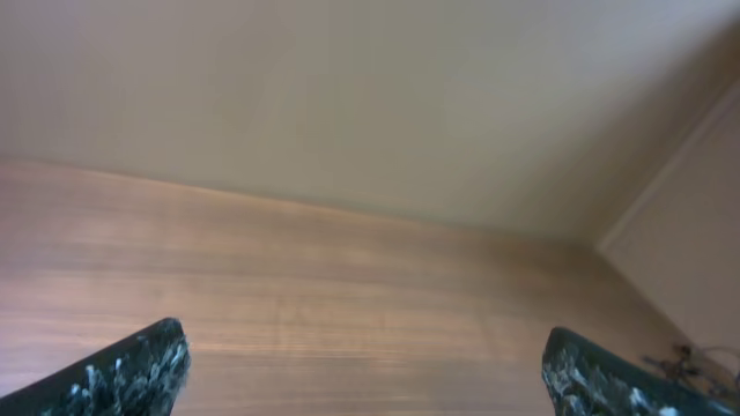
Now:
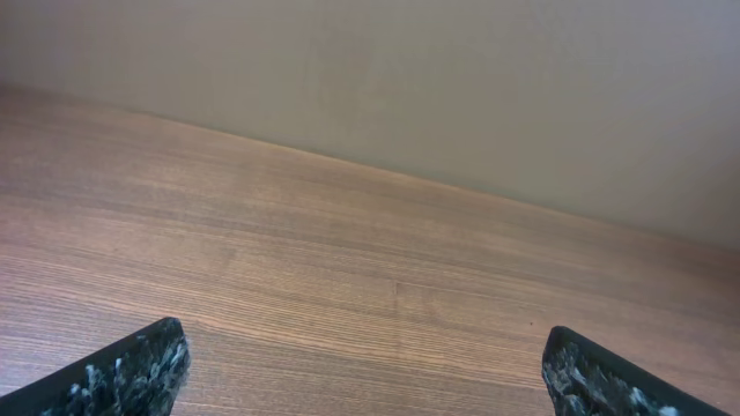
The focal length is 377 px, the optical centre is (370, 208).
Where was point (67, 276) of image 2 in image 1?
[44, 328]
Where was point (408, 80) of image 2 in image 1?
[289, 135]
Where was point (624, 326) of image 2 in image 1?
[430, 308]
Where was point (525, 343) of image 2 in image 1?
[360, 329]
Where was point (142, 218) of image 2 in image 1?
[87, 273]
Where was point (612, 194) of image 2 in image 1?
[449, 206]
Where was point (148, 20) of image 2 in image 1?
[61, 94]
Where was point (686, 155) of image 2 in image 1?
[494, 178]
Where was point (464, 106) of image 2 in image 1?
[334, 152]
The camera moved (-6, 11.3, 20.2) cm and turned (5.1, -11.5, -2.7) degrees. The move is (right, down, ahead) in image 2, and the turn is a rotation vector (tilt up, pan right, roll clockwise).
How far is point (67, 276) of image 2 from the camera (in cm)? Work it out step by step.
In image 1: (44, 328)
Lens distortion: small
Without the rotation = (44, 328) rotated by (-5.1, 11.5, 2.7) degrees = (146, 335)
Disparity in x = 146 - 67 = 79 px
Pixels from centre = 146 - 370 = -224 px
Depth = (focal length × move right - pixels from centre × move ahead) / disparity = (377 × (-6) - (-224) × 20.2) / 79 = (-2262 - (-4524.8)) / 79 = 2262.8 / 79 = 28.6 cm
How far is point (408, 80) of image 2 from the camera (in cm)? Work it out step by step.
In image 1: (289, 135)
Lens distortion: small
Without the rotation = (289, 135) rotated by (-5.1, 11.5, 2.7) degrees = (369, 169)
Disparity in y = 169 - 80 = 89 px
Pixels from centre = 169 - 208 = -39 px
Depth = (focal length × move down - pixels from centre × move ahead) / disparity = (377 × 11.3 - (-39) × 20.2) / 89 = (4260.1 - (-787.8)) / 89 = 5047.9 / 89 = 56.7 cm
